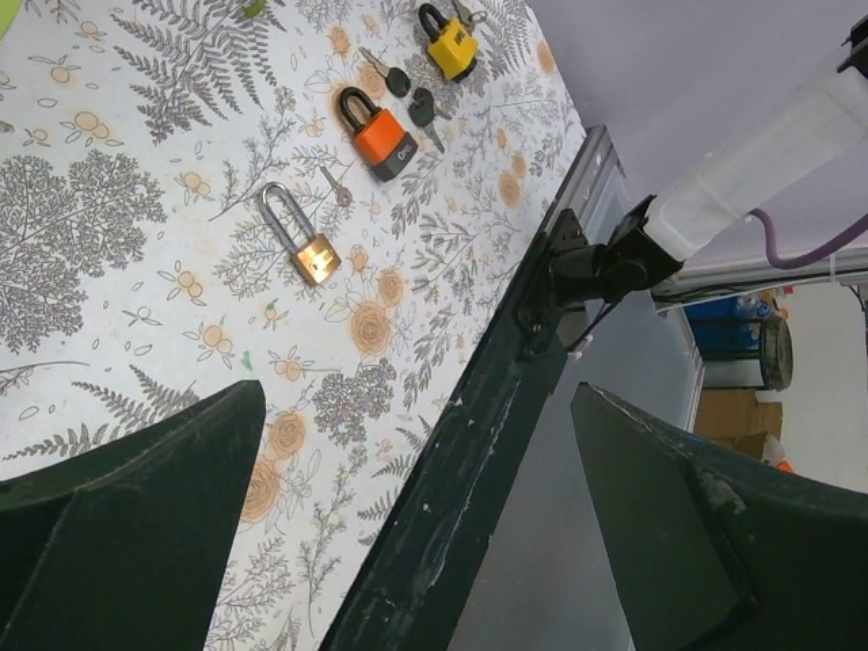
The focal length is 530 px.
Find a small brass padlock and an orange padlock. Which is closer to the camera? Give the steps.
Small brass padlock: at (315, 258), depth ≈ 36.9 cm
Orange padlock: at (381, 141), depth ≈ 41.4 cm
Depths: 36.9 < 41.4
Answer: small brass padlock
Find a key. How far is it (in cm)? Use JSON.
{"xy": [399, 84], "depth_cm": 45.5}
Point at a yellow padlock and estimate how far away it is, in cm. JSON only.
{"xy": [453, 48], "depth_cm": 48.0}
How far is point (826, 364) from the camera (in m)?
2.482
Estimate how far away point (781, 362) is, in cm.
227.8
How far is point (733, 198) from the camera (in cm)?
44.9
